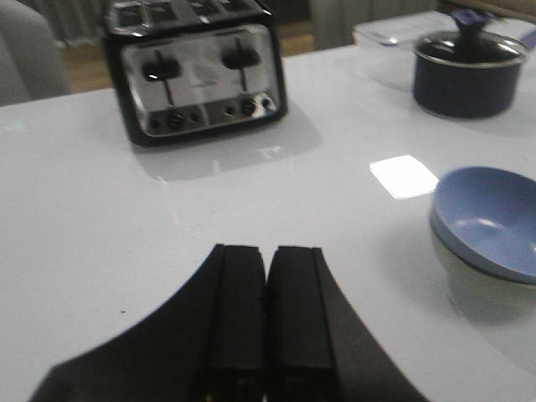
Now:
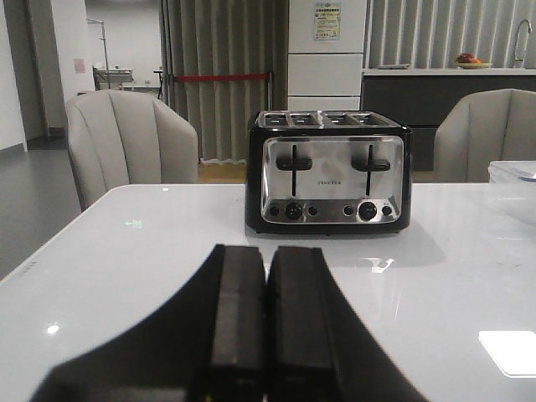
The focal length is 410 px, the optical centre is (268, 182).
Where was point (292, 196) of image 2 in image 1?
[170, 105]
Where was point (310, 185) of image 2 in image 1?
[185, 91]
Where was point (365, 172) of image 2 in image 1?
[238, 70]
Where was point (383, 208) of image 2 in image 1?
[263, 102]
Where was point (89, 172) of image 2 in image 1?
out of view
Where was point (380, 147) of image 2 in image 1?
[247, 40]
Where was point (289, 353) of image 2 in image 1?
on the gripper
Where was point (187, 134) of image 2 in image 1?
[37, 27]
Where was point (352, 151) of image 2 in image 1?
[219, 48]
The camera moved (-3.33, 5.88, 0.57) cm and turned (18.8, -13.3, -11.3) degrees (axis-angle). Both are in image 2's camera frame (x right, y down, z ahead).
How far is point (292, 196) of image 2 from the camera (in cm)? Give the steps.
In image 1: (170, 105)
Lens distortion: small
Corrected for the turn = (170, 105) rotated by (-18.8, 13.3, 11.3) degrees = (271, 233)
Shift in y = 233 - 196 = 37 px
Pixels from centre = 233 - 182 = 51 px
Depth = (focal length * move down - pixels from centre * move ahead) / shift = (410 * 5.88 - 51 * 0.57) / 37 = (2410.8 - 29.07) / 37 = 2381.73 / 37 = 64.4 cm
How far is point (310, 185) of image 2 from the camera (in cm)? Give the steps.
In image 1: (185, 91)
Lens distortion: small
Corrected for the turn = (185, 91) rotated by (-18.8, 13.3, 11.3) degrees = (288, 223)
Shift in y = 223 - 185 = 38 px
Pixels from centre = 223 - 182 = 41 px
Depth = (focal length * move down - pixels from centre * move ahead) / shift = (410 * 5.88 - 41 * 0.57) / 38 = (2410.8 - 23.37) / 38 = 2387.43 / 38 = 62.8 cm
